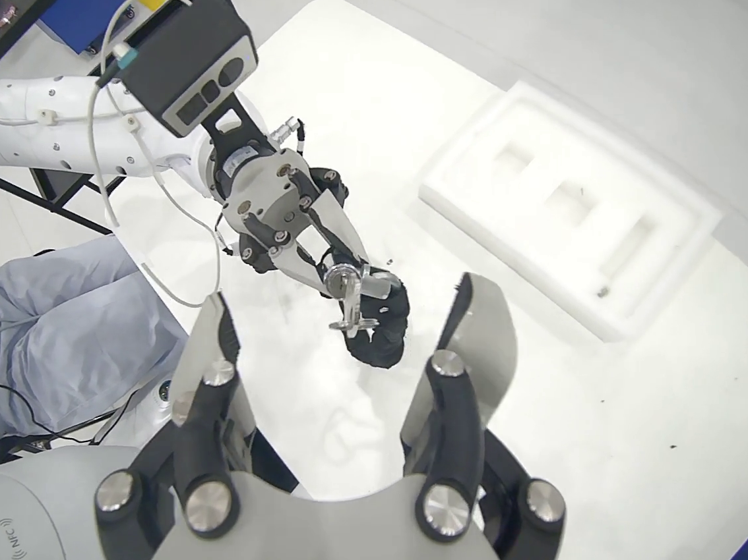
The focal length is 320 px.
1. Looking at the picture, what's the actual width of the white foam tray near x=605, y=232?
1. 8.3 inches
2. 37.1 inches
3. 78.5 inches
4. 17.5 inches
1
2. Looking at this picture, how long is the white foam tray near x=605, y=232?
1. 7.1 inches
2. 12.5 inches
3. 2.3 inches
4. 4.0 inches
2
